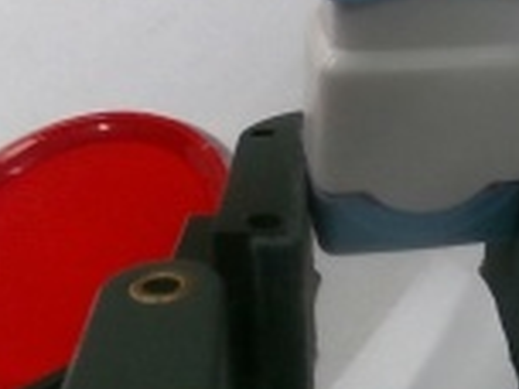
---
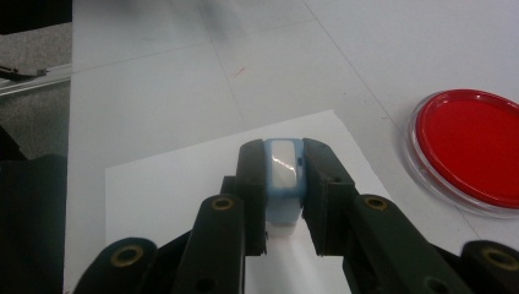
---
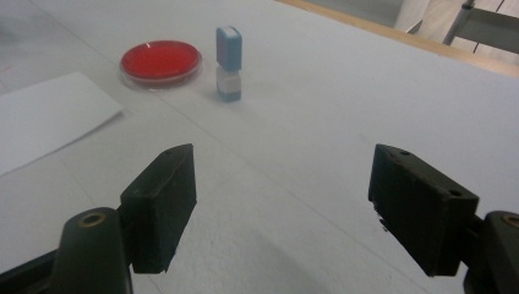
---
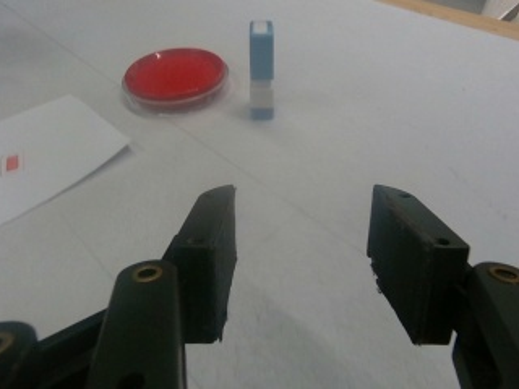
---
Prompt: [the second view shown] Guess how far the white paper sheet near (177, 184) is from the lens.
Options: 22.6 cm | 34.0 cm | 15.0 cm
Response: 15.0 cm

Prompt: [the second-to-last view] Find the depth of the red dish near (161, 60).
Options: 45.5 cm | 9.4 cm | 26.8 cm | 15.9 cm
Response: 26.8 cm

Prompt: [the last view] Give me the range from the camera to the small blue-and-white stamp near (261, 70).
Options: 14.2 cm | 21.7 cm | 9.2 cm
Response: 21.7 cm

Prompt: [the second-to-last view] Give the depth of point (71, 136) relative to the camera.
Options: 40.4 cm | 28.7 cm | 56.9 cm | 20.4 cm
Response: 20.4 cm

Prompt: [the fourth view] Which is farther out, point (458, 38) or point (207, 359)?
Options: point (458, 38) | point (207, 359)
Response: point (458, 38)

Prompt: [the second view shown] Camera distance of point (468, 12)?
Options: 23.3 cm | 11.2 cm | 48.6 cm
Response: 23.3 cm

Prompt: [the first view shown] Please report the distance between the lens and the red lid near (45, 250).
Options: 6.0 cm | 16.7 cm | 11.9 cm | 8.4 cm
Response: 16.7 cm

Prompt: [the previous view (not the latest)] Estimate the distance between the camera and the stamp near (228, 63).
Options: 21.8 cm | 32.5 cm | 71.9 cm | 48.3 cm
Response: 21.8 cm

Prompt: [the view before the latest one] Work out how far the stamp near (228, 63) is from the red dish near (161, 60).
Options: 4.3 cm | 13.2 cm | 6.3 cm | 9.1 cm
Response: 9.1 cm

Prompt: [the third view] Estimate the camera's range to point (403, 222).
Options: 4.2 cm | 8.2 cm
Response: 8.2 cm

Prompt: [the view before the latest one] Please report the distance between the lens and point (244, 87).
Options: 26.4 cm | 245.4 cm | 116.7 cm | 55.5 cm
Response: 26.4 cm

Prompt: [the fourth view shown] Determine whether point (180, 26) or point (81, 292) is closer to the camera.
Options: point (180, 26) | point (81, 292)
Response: point (81, 292)

